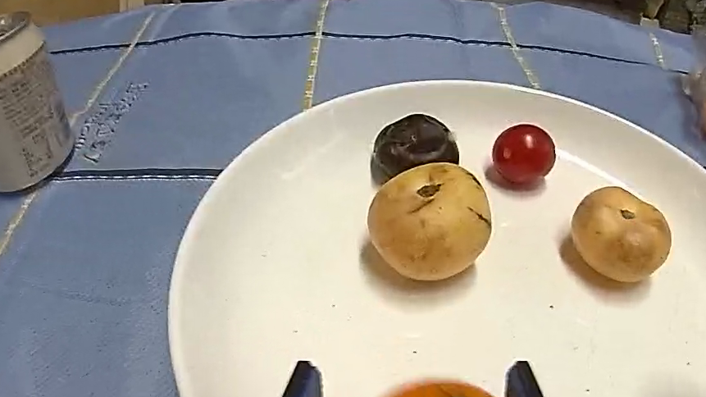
Would nudging the dark fruit at (415, 148) leftward in the camera's view give it more room from the small red fruit at (524, 154)?
a. no
b. yes
b
When swapping the dark fruit at (415, 148) and the small red fruit at (524, 154), which object travels toward the left of the frame: the dark fruit at (415, 148) or the small red fruit at (524, 154)?
a. the small red fruit
b. the dark fruit
a
